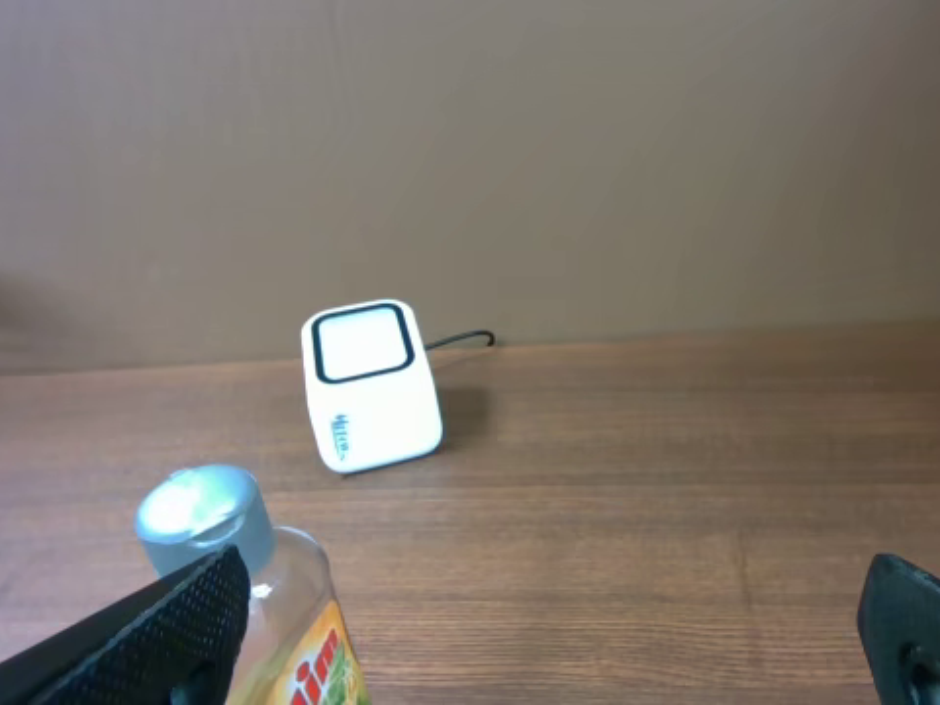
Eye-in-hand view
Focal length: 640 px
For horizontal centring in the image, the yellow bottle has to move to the right.
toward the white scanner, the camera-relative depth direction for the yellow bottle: farther
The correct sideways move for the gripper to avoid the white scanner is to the right.
